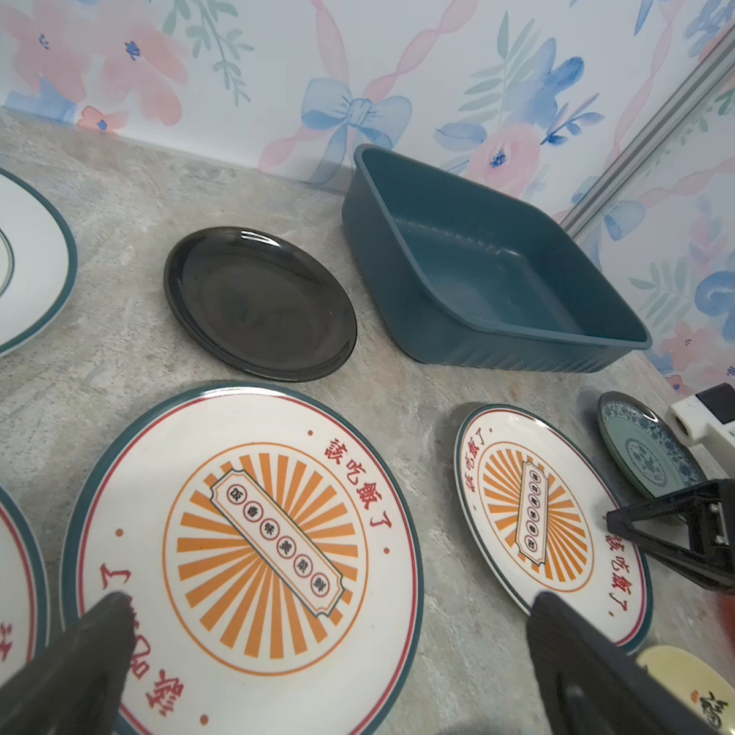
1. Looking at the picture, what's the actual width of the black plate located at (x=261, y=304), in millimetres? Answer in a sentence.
Measured across, the black plate located at (x=261, y=304) comes to 146 millimetres.
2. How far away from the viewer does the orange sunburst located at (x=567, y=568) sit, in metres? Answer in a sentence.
The orange sunburst located at (x=567, y=568) appears at a camera distance of 0.308 metres.
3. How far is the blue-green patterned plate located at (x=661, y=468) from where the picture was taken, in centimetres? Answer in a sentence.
Measured from the camera, the blue-green patterned plate located at (x=661, y=468) is 44.8 centimetres away.
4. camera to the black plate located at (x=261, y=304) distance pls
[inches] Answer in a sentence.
From the lens, the black plate located at (x=261, y=304) is about 12.8 inches away.
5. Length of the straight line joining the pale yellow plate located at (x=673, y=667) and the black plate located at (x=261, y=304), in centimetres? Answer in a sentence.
The estimated distance from the black plate located at (x=261, y=304) to the pale yellow plate located at (x=673, y=667) is 38.8 centimetres.
